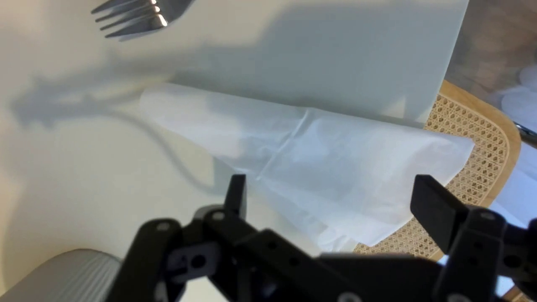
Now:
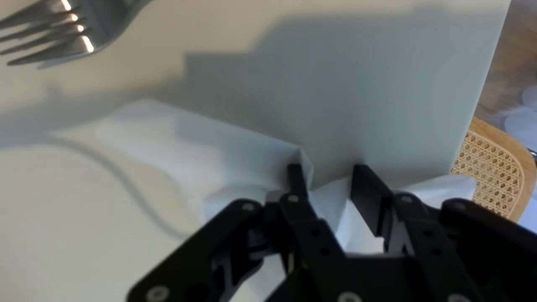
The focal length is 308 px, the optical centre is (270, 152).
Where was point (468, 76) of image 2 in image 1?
[438, 49]
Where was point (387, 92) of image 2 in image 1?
[377, 61]
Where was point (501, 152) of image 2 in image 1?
[489, 125]
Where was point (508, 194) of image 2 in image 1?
[494, 163]
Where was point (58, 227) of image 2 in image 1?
[125, 165]
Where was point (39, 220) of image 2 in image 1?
[111, 159]
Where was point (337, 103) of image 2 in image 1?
[339, 69]
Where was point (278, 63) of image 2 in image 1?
[296, 38]
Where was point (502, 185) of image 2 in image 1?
[489, 155]
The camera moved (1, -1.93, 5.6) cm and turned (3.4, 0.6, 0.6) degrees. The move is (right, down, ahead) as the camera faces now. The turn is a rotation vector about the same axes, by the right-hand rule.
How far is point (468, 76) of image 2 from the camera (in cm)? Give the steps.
Same point in image 1: (438, 49)
Lens distortion: small
With the camera's turn undone = (438, 49) rotated by (-3.4, -0.6, -0.6) degrees = (430, 68)
Shift in x = 430 - 468 = -38 px
Pixels from centre = 430 - 270 = 160 px
Depth = (focal length · move right - pixels from centre · move ahead) / shift = (308 · 1 - 160 · 5.6) / (-38) = (308 - 896) / (-38) = -588 / (-38) = 15.5 cm
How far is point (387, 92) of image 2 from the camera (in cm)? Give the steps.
Same point in image 1: (377, 61)
Lens distortion: small
With the camera's turn undone = (377, 61) rotated by (-3.4, -0.6, -0.6) degrees = (371, 80)
Shift in x = 371 - 387 = -16 px
Pixels from centre = 371 - 270 = 101 px
Depth = (focal length · move right - pixels from centre · move ahead) / shift = (308 · 1 - 101 · 5.6) / (-16) = (308 - 565.6) / (-16) = -257.6 / (-16) = 16.1 cm
